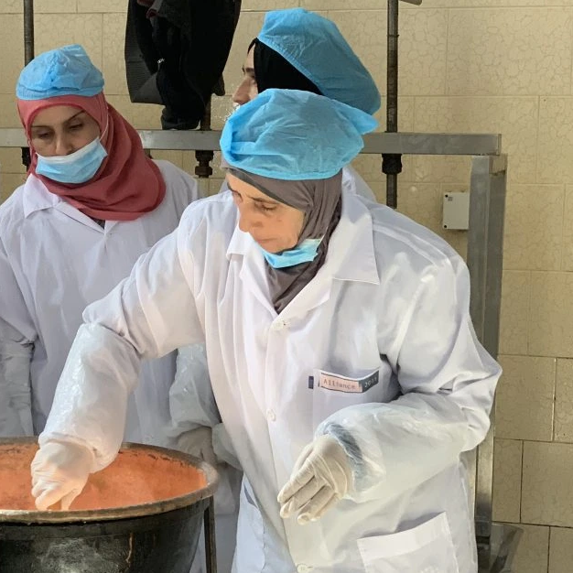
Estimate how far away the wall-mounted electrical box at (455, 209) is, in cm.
334.0
